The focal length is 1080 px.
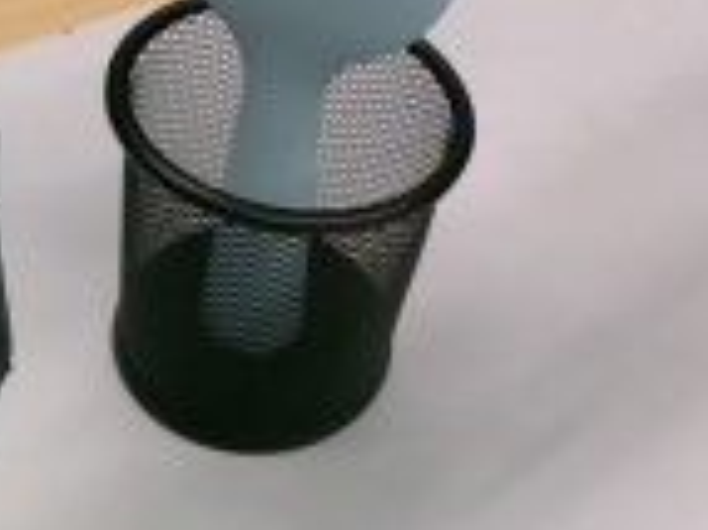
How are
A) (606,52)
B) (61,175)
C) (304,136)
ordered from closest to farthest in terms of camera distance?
(304,136), (61,175), (606,52)

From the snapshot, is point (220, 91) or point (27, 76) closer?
point (220, 91)

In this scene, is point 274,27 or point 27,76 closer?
point 274,27

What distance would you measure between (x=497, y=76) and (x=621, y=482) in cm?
18.9

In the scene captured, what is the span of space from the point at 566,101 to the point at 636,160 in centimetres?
4.0

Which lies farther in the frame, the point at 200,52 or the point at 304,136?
the point at 200,52

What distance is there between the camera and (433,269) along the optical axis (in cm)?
36.8

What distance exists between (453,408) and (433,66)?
0.108m

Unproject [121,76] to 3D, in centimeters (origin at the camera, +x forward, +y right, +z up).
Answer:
(26.0, -5.5, 4.6)

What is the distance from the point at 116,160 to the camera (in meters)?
0.381

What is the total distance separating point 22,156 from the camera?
0.375 m

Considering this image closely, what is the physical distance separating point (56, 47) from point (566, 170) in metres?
0.201

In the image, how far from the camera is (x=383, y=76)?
297 millimetres

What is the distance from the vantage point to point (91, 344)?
0.330m

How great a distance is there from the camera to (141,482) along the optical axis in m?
0.303

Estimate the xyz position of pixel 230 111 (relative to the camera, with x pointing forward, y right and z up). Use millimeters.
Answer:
(313, -35, 45)

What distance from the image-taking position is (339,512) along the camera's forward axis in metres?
0.305

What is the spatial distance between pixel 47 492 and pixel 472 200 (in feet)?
0.579

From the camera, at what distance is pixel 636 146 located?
16.82 inches

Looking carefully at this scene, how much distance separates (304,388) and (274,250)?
0.192 feet

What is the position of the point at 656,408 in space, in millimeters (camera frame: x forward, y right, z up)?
(343, 97, -46)

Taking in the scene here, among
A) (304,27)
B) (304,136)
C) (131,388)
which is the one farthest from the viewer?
(131,388)

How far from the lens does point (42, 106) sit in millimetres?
393
